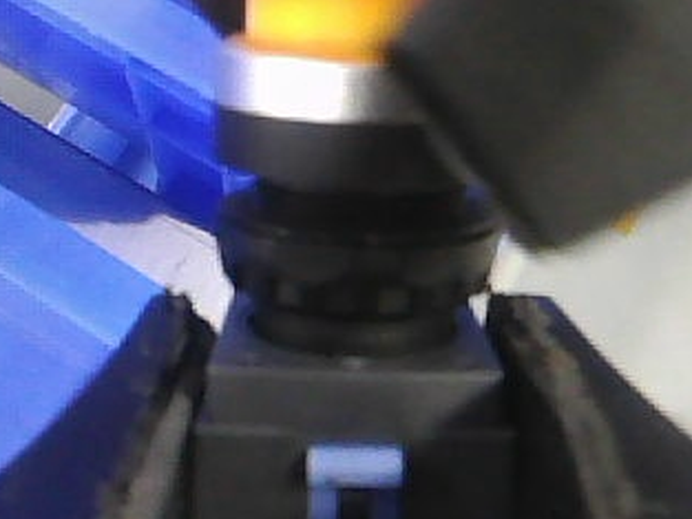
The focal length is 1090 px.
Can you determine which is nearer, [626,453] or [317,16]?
[626,453]

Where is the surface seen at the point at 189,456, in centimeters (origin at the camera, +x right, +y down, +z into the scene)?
(-1.5, 1.8, 10.6)

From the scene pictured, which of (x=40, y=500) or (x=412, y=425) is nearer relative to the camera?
(x=40, y=500)

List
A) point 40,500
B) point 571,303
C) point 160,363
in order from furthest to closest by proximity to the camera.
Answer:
point 571,303, point 160,363, point 40,500

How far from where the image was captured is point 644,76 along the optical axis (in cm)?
8.3

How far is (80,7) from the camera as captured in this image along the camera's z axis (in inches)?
9.55

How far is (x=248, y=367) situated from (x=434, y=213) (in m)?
0.02

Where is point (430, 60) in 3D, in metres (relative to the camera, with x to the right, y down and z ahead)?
(0.007, -0.016, 0.089)

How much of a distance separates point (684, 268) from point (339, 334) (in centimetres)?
101.5

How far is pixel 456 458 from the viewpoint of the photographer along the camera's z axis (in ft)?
0.35

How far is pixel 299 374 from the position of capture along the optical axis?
0.340ft

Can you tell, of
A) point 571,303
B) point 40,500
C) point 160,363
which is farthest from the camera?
point 571,303

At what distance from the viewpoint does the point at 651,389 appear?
103.6cm

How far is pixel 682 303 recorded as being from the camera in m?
1.06

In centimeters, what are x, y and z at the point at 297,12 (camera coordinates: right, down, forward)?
(-0.5, -2.4, 10.5)

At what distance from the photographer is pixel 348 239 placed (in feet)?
0.35

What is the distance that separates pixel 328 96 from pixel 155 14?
0.15 m

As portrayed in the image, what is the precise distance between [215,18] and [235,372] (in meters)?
0.04

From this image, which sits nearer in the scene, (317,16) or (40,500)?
(40,500)

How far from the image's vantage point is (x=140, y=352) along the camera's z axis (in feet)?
0.33

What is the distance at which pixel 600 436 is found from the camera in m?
0.09

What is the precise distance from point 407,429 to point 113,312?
138 mm

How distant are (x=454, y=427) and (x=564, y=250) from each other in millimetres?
23
